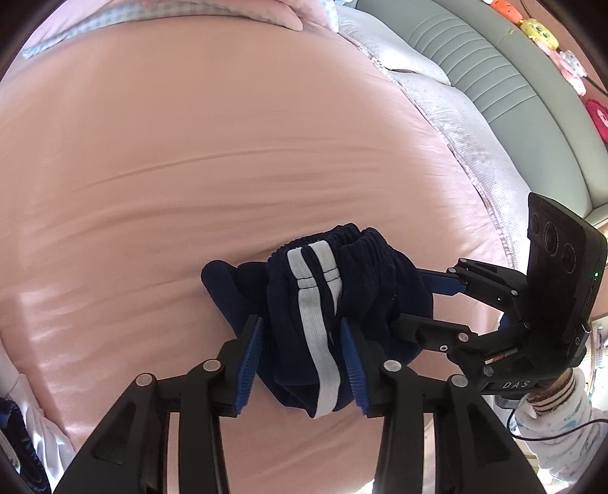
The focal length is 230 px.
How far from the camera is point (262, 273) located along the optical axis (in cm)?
15.6

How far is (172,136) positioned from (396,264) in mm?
239

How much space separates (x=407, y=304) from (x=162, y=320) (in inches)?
7.19

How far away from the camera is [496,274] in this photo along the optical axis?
0.16 m

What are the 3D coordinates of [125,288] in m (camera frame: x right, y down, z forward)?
(-0.130, 0.021, 0.137)

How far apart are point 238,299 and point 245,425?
0.330ft

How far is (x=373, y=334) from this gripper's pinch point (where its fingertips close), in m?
0.05

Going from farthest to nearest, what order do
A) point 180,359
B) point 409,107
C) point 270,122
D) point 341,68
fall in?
1. point 409,107
2. point 341,68
3. point 270,122
4. point 180,359

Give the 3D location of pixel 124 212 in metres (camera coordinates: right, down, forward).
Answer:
(-0.145, -0.039, 0.150)

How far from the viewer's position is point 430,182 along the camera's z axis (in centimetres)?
33.8

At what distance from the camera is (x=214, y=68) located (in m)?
0.23

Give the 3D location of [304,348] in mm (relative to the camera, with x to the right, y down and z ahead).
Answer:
(2, 50, 125)

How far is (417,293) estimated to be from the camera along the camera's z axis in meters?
0.17

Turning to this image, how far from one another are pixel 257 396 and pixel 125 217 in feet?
0.58

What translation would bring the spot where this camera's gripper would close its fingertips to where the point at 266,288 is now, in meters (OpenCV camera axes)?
(-0.022, -0.016, 0.022)

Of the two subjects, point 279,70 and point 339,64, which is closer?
point 279,70

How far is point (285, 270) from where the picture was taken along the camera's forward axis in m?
0.14

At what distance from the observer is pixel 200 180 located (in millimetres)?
185

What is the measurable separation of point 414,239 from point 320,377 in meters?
0.22

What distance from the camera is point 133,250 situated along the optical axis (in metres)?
0.15

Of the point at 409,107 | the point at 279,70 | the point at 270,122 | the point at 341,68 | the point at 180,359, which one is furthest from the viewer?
the point at 409,107

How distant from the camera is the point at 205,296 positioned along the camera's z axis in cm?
16.2

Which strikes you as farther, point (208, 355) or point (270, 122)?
point (270, 122)

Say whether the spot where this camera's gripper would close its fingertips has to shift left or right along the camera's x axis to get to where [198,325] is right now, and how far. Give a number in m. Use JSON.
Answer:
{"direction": "left", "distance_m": 0.073}

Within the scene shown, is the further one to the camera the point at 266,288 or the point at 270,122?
the point at 270,122

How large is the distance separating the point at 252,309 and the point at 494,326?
425 millimetres

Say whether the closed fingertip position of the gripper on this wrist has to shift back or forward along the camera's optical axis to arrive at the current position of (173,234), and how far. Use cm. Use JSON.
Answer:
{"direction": "forward", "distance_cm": 3.4}
